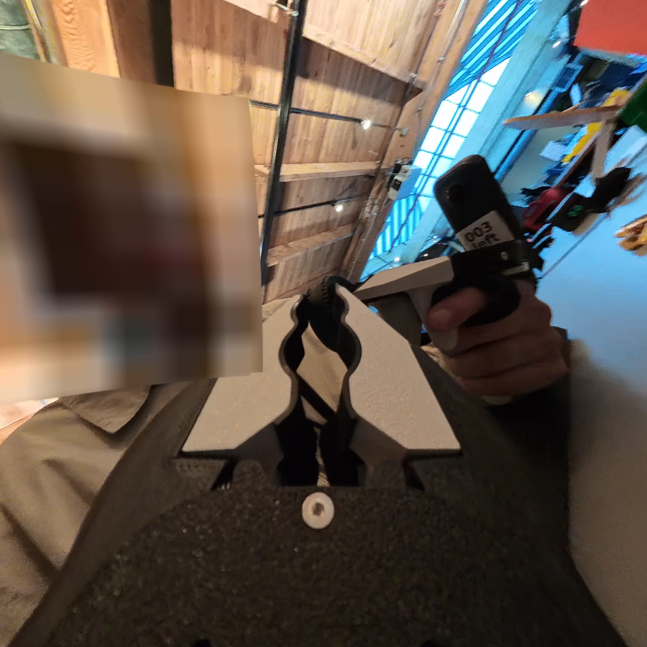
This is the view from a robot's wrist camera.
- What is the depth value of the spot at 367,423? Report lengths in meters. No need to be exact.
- ~0.07 m
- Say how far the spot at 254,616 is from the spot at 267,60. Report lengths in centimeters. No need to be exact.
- ~354 cm
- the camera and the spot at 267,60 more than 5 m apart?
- No
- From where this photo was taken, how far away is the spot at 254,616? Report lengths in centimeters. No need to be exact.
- ~4 cm
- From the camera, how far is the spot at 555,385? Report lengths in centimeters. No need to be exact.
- ~23 cm
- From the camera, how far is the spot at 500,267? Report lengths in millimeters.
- ~174 mm
